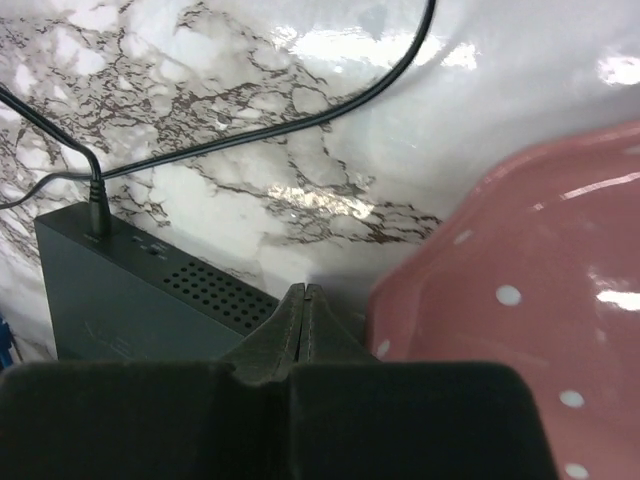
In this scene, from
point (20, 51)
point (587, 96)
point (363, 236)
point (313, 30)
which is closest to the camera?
point (587, 96)

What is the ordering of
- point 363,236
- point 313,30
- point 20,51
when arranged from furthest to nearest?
1. point 20,51
2. point 363,236
3. point 313,30

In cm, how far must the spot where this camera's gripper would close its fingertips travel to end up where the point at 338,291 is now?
1.2

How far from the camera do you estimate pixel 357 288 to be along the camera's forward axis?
0.476 ft

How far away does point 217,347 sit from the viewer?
15.3 centimetres

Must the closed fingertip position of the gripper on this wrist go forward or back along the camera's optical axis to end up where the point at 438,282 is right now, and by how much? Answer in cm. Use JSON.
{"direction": "back", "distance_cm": 2.3}

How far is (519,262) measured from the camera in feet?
0.36

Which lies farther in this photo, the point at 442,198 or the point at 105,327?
the point at 105,327

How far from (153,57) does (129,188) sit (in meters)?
0.06

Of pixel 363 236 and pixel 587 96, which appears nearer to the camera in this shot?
pixel 587 96

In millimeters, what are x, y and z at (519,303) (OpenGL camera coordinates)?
(58, -18, -115)

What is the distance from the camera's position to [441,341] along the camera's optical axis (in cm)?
13.1

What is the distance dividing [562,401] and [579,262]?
0.153 ft

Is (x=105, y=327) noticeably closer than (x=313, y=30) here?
No

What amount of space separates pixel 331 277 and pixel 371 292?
0.053ft

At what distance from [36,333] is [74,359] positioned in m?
0.09

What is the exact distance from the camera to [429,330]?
0.13m

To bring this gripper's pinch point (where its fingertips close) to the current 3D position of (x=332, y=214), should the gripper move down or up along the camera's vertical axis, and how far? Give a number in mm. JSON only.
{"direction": "up", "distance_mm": 29}

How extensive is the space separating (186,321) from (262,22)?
4.36 inches

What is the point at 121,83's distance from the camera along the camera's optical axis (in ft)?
0.51

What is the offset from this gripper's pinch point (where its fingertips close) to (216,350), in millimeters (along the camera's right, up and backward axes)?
(-36, -23, -5)

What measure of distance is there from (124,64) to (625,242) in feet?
0.57

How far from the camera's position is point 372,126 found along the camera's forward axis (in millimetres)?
119

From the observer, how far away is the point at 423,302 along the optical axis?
131mm

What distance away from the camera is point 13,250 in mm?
244

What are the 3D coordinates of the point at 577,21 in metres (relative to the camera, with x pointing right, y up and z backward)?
(0.059, 0.051, -0.090)

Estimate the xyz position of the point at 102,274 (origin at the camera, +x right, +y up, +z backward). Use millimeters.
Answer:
(-94, -14, -167)
